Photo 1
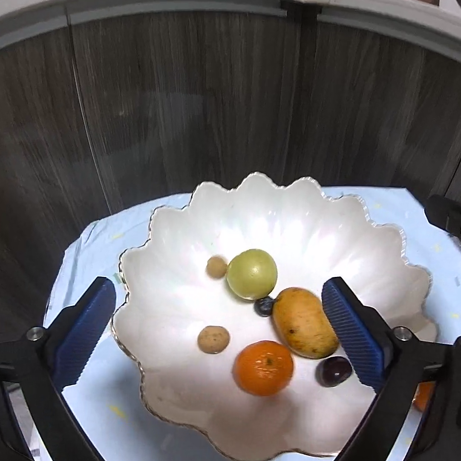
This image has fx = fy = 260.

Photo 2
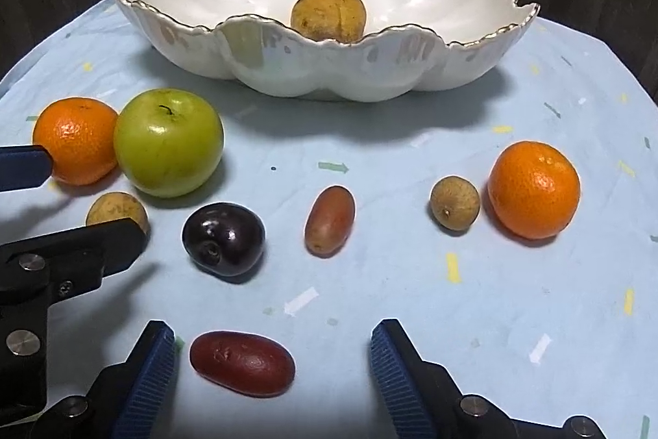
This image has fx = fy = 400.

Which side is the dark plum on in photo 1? right
